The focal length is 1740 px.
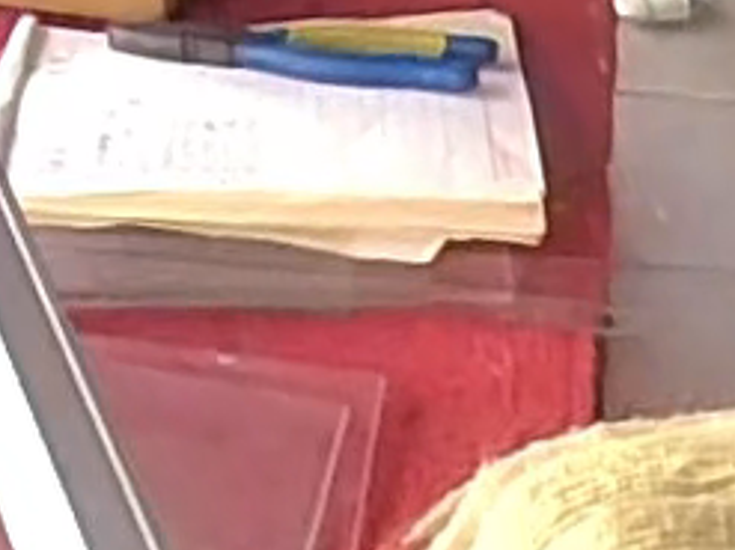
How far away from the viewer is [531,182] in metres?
0.777

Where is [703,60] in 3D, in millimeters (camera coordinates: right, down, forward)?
(411, -263, 2139)

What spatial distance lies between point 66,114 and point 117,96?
2.9 centimetres

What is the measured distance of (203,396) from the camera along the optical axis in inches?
28.17

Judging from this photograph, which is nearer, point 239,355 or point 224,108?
point 239,355

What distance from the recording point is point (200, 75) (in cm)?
84.5

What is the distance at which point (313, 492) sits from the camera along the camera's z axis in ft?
2.268

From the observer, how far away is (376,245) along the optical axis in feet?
2.518

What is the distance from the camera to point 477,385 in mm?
736

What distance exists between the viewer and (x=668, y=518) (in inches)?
9.01

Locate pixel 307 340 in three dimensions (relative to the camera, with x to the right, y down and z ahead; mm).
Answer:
(-26, 28, 750)

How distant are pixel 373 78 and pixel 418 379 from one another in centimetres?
17.4

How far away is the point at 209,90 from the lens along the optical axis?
833 millimetres

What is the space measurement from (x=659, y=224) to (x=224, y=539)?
1.401 metres

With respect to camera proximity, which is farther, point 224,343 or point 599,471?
point 224,343

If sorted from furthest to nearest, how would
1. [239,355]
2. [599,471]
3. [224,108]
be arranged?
[224,108], [239,355], [599,471]

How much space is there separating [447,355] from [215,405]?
0.104 metres

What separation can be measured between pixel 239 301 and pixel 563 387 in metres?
0.147

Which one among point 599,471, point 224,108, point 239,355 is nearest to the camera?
point 599,471

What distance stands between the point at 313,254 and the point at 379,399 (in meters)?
0.082

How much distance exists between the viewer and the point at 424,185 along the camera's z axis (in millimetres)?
772

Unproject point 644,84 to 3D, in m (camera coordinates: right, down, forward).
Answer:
(0.331, -0.229, 2.092)
